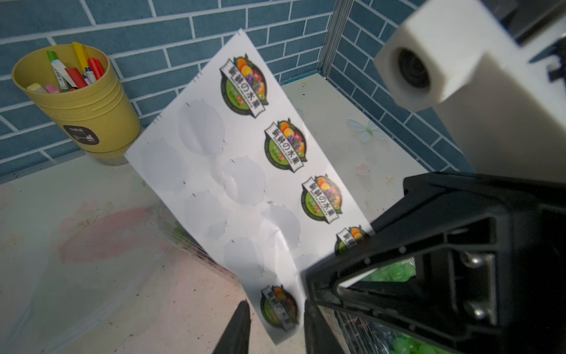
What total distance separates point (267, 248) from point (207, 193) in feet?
0.132

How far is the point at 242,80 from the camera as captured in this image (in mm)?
81

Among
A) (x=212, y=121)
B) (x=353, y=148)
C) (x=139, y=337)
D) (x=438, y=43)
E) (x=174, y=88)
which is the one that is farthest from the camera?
(x=353, y=148)

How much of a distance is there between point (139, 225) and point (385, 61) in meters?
0.400

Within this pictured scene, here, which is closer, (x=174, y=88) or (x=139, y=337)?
(x=139, y=337)

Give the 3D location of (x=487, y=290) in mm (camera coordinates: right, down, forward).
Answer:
(79, 35, 74)

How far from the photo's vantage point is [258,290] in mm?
106

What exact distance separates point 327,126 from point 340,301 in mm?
495

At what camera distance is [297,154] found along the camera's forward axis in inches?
3.58

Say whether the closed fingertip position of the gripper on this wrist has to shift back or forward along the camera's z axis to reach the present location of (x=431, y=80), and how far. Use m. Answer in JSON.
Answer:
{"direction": "back", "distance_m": 0.026}

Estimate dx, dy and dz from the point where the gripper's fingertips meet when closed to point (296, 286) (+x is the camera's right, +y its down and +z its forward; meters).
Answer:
(0.011, -0.002, 0.012)

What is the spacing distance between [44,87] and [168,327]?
0.378m

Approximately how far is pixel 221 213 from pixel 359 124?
0.564m

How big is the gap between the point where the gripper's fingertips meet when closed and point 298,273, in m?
0.018

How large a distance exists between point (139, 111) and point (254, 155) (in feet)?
1.565

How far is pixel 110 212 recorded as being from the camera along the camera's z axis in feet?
1.138

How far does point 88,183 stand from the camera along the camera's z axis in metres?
0.366

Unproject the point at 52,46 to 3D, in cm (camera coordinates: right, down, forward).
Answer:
(-33.3, -20.0, 29.6)

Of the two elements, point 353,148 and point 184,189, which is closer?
point 184,189

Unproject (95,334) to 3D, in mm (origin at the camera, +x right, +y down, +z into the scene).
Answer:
(-246, 183, 267)

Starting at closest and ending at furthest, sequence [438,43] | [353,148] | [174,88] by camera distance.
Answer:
1. [438,43]
2. [174,88]
3. [353,148]

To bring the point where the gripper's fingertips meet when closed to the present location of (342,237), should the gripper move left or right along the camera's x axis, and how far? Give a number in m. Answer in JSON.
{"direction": "right", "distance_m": 0.033}

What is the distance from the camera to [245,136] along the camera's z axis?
0.292 feet

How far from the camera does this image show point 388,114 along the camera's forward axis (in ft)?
1.927

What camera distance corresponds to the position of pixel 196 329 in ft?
0.942

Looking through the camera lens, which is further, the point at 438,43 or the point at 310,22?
the point at 310,22

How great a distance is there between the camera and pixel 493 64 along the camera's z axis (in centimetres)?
6.0
